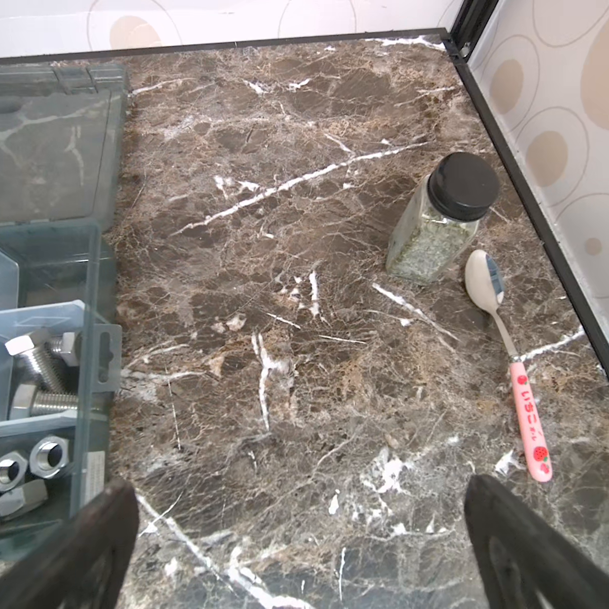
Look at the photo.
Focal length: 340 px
Which way is the screws near (43,368), left or right of the gripper jaws? Left
Fingertips to the jar near (440,221), what's the distance in inches? A rough figure will do. Write numbers in words. Eight inches
Compared with the jaws, is the spoon near (500,327) on the left or the right? Right
